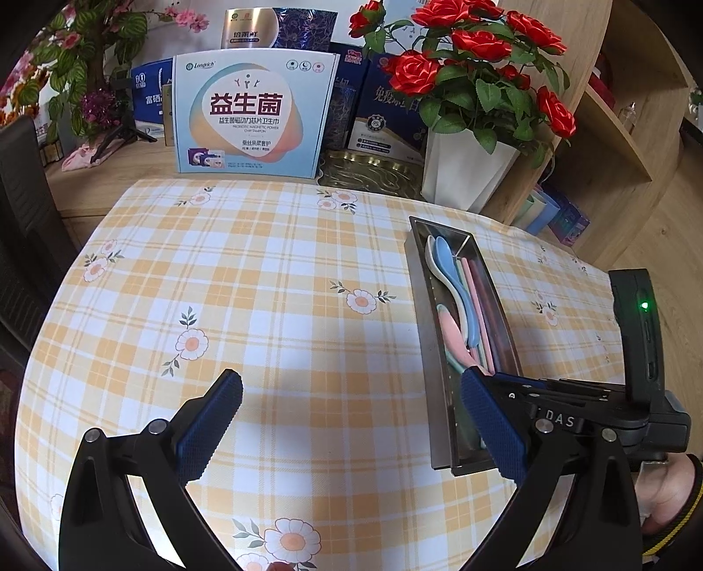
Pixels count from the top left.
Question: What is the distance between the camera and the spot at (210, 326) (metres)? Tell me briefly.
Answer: Measured from the camera, the spot at (210, 326) is 0.216m away.

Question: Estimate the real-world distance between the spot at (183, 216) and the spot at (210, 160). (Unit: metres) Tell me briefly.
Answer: Taking depth into account, the spot at (183, 216) and the spot at (210, 160) are 0.177m apart.

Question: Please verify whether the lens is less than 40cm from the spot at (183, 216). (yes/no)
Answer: yes

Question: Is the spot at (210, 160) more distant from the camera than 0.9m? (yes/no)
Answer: no

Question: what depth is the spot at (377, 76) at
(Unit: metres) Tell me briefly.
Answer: The distance between the lens and the spot at (377, 76) is 0.439m.

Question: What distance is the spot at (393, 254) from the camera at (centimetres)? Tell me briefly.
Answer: The spot at (393, 254) lies at roughly 33.0cm from the camera.

